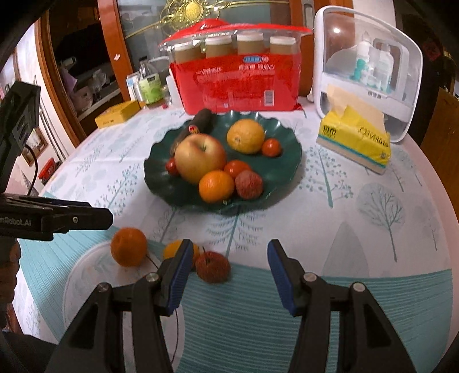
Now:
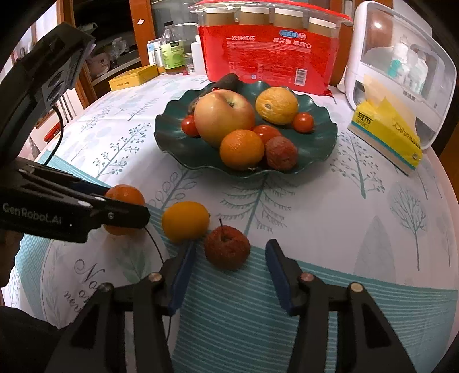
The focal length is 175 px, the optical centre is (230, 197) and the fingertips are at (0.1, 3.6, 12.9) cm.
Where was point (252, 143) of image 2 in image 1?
[222, 183]
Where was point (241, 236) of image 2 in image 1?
[221, 258]
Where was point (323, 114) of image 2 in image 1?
[288, 136]
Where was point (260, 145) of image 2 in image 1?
[230, 182]
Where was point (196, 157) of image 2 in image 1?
[181, 196]
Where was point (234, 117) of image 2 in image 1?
[207, 160]
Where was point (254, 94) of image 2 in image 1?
[226, 126]
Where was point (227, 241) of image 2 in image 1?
[210, 263]
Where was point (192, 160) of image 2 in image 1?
[178, 200]
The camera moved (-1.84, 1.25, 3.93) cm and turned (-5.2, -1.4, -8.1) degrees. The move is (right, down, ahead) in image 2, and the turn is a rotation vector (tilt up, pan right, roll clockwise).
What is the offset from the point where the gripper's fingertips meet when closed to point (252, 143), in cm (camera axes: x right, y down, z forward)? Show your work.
In image 1: (222, 183)
Lens distortion: small
Without the rotation = (222, 183) rotated by (5.2, 1.4, 8.1) degrees = (229, 166)
Disparity in x = 229 - 252 = -23 px
Pixels from centre = 229 - 230 = -1 px
Depth = (focal length * move right - pixels from centre * move ahead) / disparity = (175 * (-1.84) - (-1) * 3.93) / (-23) = (-322 - (-3.93)) / (-23) = -318.07 / (-23) = 13.8 cm
Right of the camera ~ 1.8 cm
Down from the camera ~ -4.4 cm
From the fingertips = (right, down, depth) - fingertips = (1.8, -4.4, 13.8) - (0.1, 3.6, 12.9) = (1.7, -8.0, 0.9) cm
Between the fingers? no
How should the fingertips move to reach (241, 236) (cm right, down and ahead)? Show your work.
In image 1: (221, 258)
Lens distortion: small
Without the rotation = (221, 258) rotated by (5.2, 1.4, 8.1) degrees = (218, 239)
Disparity in x = 218 - 241 = -23 px
Pixels from centre = 218 - 230 = -12 px
Depth = (focal length * move right - pixels from centre * move ahead) / disparity = (175 * (-1.84) - (-12) * 3.93) / (-23) = (-322 - (-47.16)) / (-23) = -274.84 / (-23) = 11.9 cm
Right of the camera = (x - centre x) * depth / focal length = (241 - 230) * 11.9 / 175 = 0.7 cm
Down from the camera = (y - centre y) * depth / focal length = (236 - 197) * 11.9 / 175 = 2.7 cm
From the fingertips = (right, down, depth) - fingertips = (0.7, 2.7, 11.9) - (0.1, 3.6, 12.9) = (0.6, -0.9, -1.0) cm
Between the fingers? maybe
